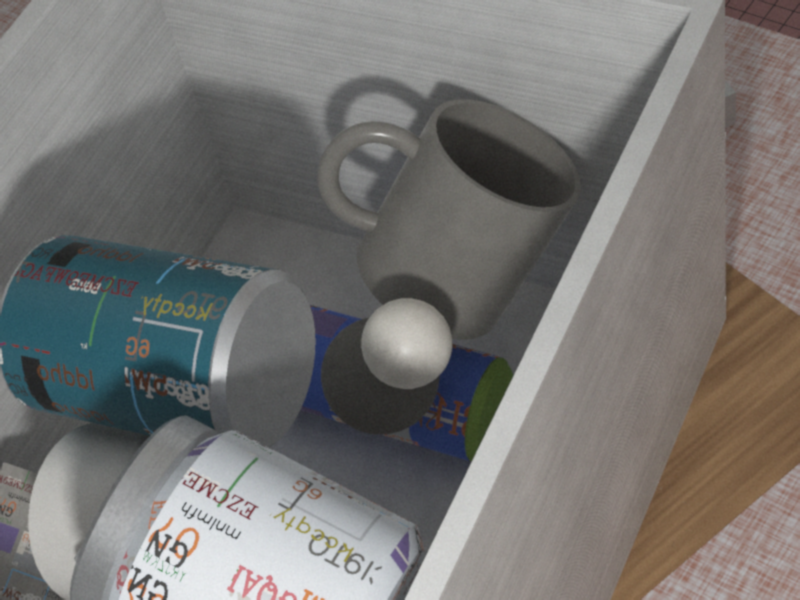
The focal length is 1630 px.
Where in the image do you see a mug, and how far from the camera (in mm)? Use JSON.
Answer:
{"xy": [453, 216], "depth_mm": 721}

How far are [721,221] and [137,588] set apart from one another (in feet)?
1.204

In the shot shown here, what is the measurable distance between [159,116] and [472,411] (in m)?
0.230

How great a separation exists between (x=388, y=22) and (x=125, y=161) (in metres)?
0.161

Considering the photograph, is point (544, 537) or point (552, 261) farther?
point (552, 261)

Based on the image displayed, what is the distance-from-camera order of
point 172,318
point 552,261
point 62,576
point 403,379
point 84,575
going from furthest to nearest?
1. point 552,261
2. point 403,379
3. point 62,576
4. point 172,318
5. point 84,575

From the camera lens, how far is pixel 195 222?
908 mm

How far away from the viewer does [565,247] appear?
838mm

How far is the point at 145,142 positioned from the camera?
2.760 ft

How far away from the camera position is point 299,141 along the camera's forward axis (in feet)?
2.841

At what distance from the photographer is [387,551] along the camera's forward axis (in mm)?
533

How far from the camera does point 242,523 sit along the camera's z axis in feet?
1.739

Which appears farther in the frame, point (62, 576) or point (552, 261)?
point (552, 261)

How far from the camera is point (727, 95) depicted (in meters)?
0.909

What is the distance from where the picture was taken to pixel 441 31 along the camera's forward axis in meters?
0.750

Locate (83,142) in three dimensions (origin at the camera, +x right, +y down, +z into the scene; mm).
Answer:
(-154, -76, 791)

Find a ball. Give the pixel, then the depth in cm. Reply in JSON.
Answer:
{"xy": [406, 343], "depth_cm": 69.8}

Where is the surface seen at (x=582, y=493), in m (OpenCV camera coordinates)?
(0.074, 0.078, 0.660)

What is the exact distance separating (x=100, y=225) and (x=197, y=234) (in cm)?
9.9
